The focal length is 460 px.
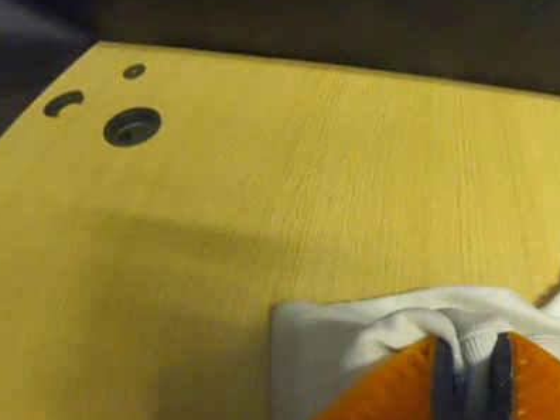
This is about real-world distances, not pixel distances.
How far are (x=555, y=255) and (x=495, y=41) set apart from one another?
0.703 feet

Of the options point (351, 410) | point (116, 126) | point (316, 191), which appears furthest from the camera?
point (116, 126)

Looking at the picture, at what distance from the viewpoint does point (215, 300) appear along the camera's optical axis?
283 millimetres

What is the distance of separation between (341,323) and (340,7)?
0.920 ft

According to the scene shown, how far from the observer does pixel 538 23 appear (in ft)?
0.96

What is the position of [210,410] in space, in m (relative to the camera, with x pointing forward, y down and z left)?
(0.235, 0.127, 0.052)

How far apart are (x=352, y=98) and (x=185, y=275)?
23.4cm

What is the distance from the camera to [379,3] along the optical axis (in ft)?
1.08

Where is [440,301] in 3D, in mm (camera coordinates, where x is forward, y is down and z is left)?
(259, 65, -93)

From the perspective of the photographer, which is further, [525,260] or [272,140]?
[272,140]

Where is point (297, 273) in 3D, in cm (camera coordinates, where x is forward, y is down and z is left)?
(29.0, 4.6, -0.9)

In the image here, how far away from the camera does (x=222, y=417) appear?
0.23 meters

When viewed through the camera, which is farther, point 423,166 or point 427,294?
point 423,166

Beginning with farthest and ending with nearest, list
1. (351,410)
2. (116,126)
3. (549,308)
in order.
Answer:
1. (116,126)
2. (549,308)
3. (351,410)

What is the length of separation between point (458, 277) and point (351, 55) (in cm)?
25.6

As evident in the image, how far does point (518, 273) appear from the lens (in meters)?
0.27

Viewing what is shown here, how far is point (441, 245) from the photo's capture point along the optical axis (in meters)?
0.29

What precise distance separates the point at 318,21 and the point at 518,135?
0.708 feet

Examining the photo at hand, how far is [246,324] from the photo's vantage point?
270 millimetres

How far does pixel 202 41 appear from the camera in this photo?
1.431 ft

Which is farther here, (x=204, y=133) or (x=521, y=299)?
(x=204, y=133)

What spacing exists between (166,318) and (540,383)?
0.23 metres

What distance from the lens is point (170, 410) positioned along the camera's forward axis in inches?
9.30
